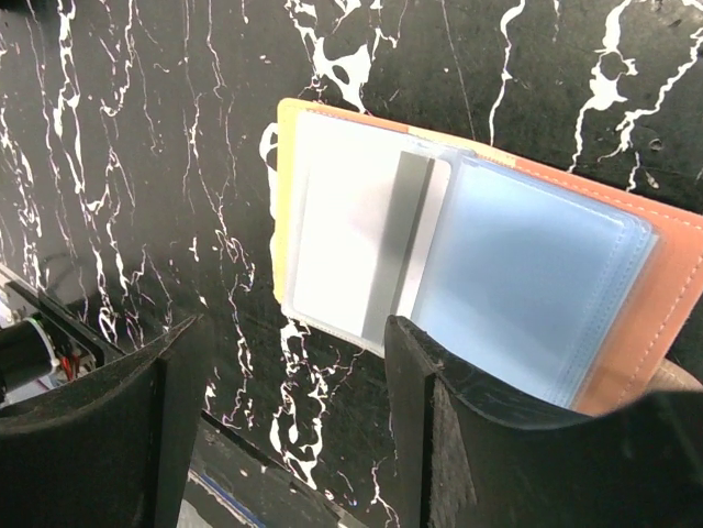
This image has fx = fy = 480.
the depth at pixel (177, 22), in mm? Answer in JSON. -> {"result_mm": 232}
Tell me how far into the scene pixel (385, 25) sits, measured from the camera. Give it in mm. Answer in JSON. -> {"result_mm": 173}
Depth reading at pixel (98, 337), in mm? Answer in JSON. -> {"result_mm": 419}
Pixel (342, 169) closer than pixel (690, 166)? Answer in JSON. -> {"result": false}
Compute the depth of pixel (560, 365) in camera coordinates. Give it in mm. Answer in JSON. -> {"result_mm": 154}
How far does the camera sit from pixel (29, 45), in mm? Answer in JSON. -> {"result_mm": 324}
